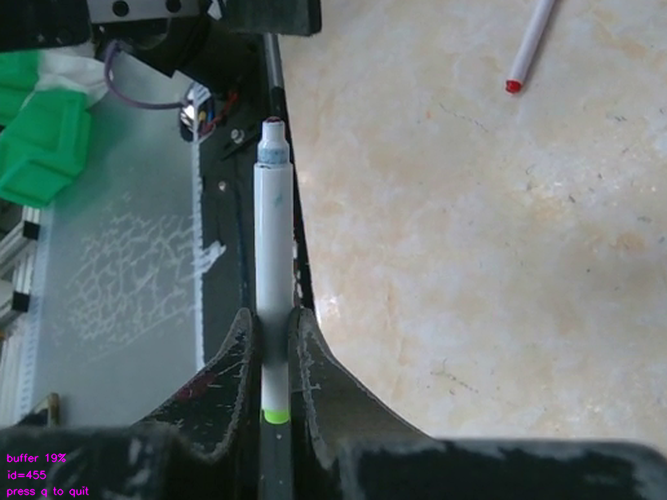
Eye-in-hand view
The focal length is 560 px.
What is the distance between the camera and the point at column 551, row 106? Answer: about 34.2cm
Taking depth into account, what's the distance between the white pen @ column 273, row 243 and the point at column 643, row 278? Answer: about 22.6cm
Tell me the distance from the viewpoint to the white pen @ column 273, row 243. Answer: about 13.1cm
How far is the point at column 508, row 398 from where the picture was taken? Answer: about 30.9cm
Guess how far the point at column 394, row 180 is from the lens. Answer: about 40.6cm
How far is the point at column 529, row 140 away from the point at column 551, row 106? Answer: about 2.3cm
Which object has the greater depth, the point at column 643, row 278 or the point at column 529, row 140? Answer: the point at column 529, row 140
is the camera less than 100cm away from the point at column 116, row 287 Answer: yes
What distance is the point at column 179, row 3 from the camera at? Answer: about 21.4cm
